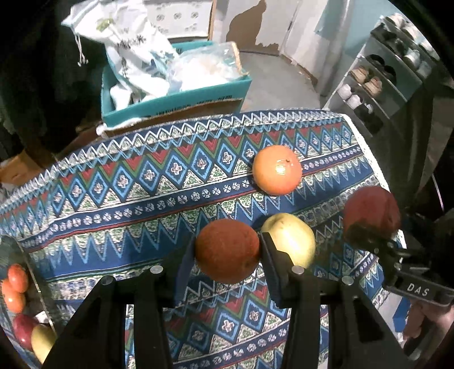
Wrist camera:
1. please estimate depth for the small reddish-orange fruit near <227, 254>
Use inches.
3.8 inches
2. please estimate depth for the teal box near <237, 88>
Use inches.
14.2 inches
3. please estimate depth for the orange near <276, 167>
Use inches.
7.7 inches
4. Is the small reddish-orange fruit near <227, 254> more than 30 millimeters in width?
yes
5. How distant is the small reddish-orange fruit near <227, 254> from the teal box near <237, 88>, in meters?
0.385 meters
